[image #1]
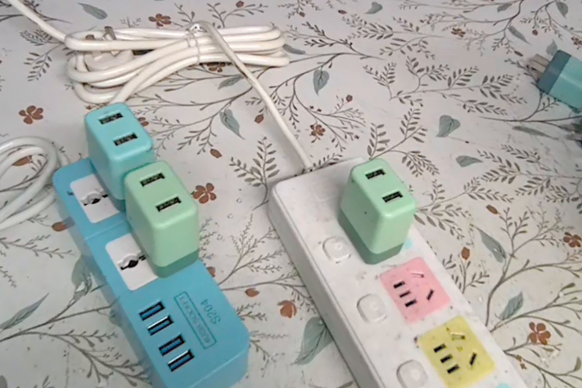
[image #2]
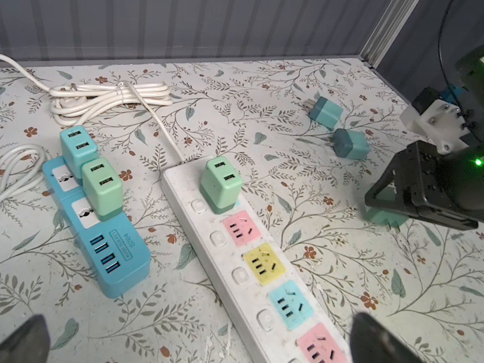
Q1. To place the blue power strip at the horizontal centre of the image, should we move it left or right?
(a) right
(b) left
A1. a

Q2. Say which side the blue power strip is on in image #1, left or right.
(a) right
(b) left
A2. b

